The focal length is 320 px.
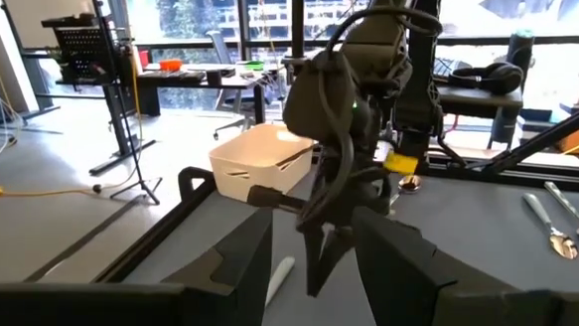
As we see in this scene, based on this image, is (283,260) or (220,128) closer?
(283,260)

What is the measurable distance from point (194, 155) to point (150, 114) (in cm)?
120.1

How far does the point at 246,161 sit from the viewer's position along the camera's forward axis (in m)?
0.637

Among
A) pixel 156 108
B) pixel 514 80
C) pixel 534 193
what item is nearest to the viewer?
pixel 534 193

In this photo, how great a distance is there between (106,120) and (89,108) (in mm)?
487

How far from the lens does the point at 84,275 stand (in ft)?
5.229

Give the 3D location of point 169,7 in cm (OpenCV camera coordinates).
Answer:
(-120.2, -155.2, 316.2)

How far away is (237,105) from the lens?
9.362 ft

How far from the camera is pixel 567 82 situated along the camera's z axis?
275.5 centimetres

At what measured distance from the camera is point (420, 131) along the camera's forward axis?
619 millimetres

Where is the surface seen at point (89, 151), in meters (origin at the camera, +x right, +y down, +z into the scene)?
(-1.938, -0.111, 3.051)

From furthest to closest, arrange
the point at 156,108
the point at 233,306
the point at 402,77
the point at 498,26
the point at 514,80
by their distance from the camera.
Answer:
the point at 156,108 > the point at 498,26 > the point at 514,80 > the point at 402,77 > the point at 233,306

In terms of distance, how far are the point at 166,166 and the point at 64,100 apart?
2.538m

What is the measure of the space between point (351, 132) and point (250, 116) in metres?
2.492

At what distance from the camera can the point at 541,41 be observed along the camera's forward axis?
2.678 meters

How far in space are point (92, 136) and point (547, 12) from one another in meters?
4.330

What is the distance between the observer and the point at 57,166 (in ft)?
9.114

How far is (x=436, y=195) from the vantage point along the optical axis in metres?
0.573

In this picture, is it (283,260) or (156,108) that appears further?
(156,108)

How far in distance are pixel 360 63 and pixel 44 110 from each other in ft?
15.892

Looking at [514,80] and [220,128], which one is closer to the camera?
[514,80]

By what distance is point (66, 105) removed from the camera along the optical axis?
13.221ft

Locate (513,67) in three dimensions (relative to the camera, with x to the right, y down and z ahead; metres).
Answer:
(0.633, -0.271, 0.915)
